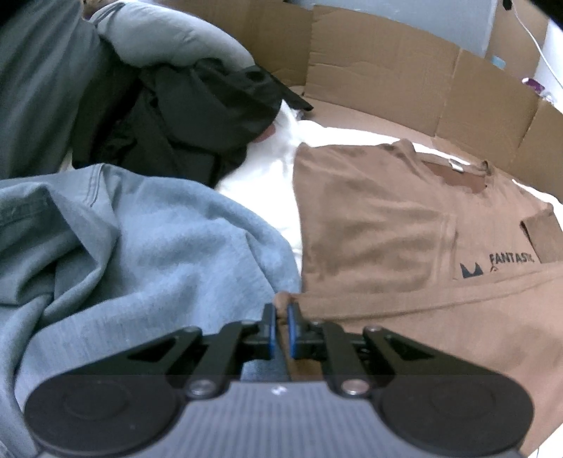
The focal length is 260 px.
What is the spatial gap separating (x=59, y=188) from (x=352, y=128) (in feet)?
1.468

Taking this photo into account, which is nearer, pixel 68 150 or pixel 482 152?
pixel 68 150

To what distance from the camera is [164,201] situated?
0.217 m

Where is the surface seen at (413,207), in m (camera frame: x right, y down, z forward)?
(0.148, -0.044, 0.256)

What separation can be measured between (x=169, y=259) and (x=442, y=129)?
0.548 metres

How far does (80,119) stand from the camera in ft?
0.701

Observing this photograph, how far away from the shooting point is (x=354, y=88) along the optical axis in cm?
43.9

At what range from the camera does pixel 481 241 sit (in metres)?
0.248

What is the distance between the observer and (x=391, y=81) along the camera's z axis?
0.400 meters

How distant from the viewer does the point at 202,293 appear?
0.168 meters

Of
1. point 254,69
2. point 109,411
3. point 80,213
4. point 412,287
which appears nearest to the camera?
point 109,411

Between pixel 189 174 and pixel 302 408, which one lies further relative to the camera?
pixel 189 174

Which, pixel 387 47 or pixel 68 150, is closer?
pixel 68 150

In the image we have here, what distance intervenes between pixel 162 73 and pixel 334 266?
291 millimetres

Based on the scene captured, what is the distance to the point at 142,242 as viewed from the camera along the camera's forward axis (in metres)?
0.178

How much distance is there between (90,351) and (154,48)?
32.1 centimetres

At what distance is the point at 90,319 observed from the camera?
123 millimetres

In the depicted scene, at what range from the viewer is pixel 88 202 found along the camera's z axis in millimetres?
182

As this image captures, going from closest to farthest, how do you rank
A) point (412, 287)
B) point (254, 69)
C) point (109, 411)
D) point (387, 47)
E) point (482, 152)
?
point (109, 411)
point (412, 287)
point (254, 69)
point (387, 47)
point (482, 152)

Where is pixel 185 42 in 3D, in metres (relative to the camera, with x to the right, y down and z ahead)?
(-0.110, -0.243, 0.224)

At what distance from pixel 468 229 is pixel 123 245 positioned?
1.190 ft

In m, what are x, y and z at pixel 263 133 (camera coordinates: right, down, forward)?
(-0.017, -0.129, 0.277)

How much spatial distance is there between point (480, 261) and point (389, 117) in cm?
36.2
